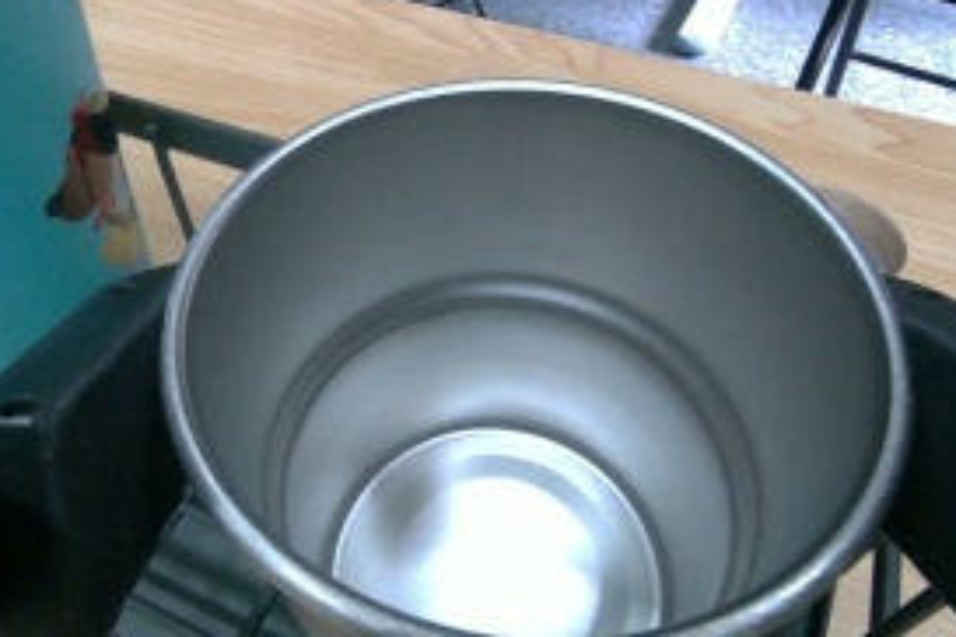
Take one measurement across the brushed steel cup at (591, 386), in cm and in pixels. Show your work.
Real span: about 7.1 cm
Edges: (162, 386), (908, 386)
Span in the image = 908 - 162 = 746 px
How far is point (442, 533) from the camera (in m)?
0.126
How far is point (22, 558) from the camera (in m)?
0.064
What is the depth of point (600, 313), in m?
0.119
